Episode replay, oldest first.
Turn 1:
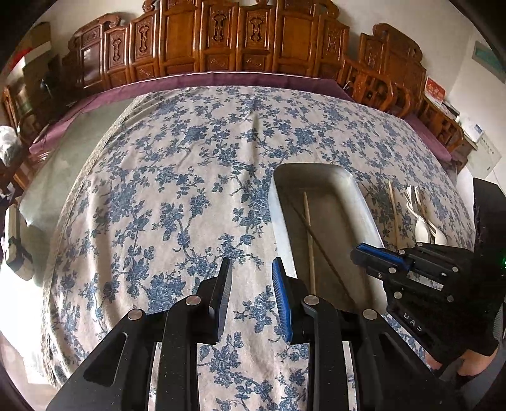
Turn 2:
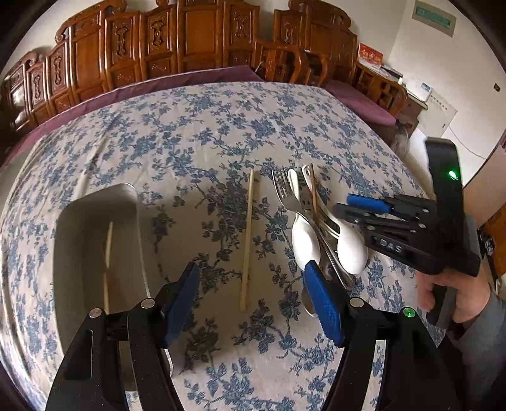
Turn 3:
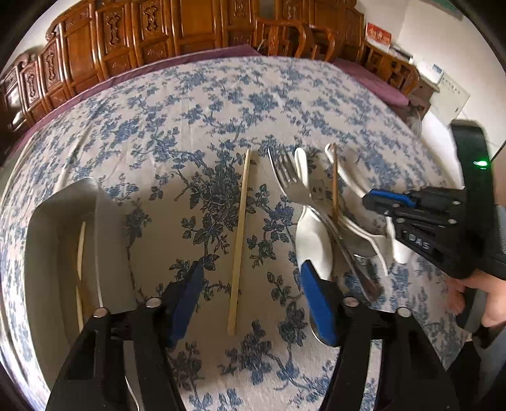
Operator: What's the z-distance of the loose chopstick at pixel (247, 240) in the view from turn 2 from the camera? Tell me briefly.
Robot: I'd say 8.9 inches.
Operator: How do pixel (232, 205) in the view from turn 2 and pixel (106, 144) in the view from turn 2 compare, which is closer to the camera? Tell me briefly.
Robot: Should be pixel (232, 205) in the view from turn 2.
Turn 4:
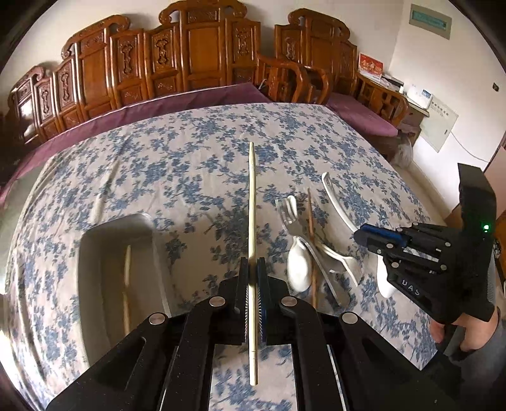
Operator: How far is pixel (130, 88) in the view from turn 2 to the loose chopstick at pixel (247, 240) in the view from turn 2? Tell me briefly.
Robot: Around 41.6 inches.
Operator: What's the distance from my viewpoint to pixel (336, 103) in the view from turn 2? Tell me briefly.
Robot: Maybe 20.4 inches.
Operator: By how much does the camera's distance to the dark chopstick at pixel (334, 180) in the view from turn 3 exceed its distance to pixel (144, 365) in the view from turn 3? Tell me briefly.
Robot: 6.7 inches.
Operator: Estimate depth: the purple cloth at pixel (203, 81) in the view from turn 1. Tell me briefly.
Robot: It's roughly 31.3 inches from the lens.
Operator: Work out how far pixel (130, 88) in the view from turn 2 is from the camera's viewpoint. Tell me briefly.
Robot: About 27.8 inches from the camera.
